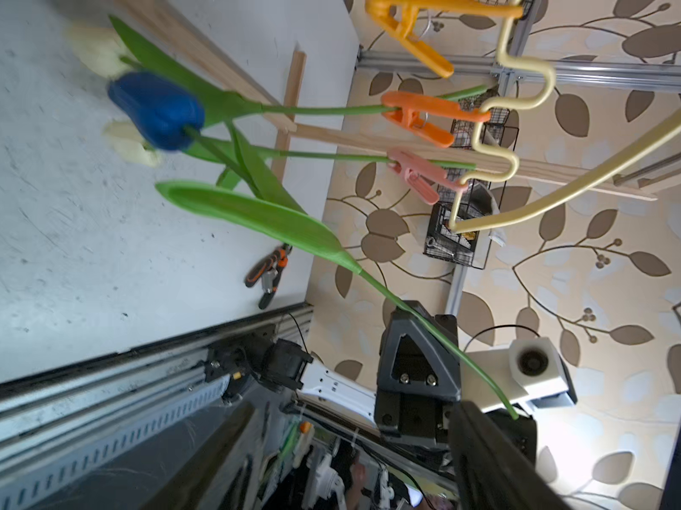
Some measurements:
With the stem @ 456,351 as the reference, is the orange clip @ 411,103 down or up on screen?
(A) up (B) down
Answer: (A)
Does shifting the gripper rightward move it away from the stem @ 456,351?
(A) Yes (B) No
Answer: (B)
which way to slide the orange clip @ 411,103 so it lines up with the gripper, left or right in the photo?
(A) left (B) right
Answer: (A)
